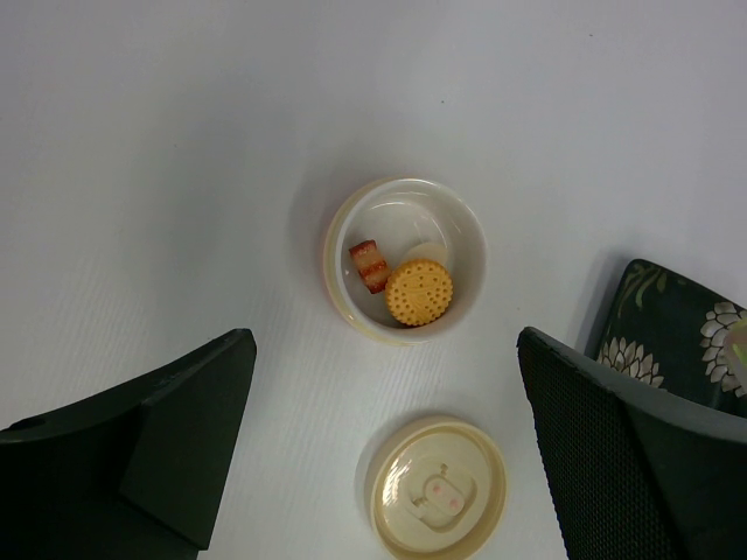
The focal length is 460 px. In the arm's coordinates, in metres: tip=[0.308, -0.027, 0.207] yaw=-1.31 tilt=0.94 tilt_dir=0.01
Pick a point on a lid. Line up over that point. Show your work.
Lid: pixel (437, 477)
Going straight down, the gripper lands at: (300, 314)
Gap right in the image: about 0.108 m
Gap up in the image: about -0.132 m
Image right, in the arm's axes = (cos(yaw), sin(yaw)) = (cos(-1.31), sin(-1.31)) = (0.258, -0.966)
Image up, in the arm's axes = (-sin(yaw), cos(yaw)) = (0.966, 0.258)
Move = gap right * image right + gap up * image up = 0.108 * (0.258, -0.966) + (-0.132) * (0.966, 0.258) = (-0.100, -0.138) m
Goal = tip + move = (0.308, -0.027) + (-0.100, -0.138) = (0.208, -0.165) m
Length of the move = sqrt((-0.100)^2 + (-0.138)^2) = 0.170 m
Lined up before moving (within 0.02 m)? 0.170 >= 0.02, so no
